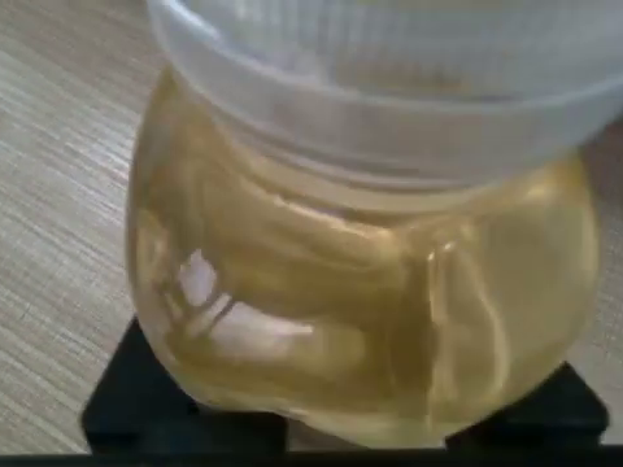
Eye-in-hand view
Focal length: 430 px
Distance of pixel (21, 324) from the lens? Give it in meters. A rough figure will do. 0.17 meters
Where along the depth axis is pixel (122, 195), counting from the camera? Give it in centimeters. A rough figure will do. 20 centimeters
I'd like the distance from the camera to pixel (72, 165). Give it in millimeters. 199 millimeters
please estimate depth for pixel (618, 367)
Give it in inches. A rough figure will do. 8 inches
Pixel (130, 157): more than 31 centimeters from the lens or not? nope
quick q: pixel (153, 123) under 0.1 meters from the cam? nope
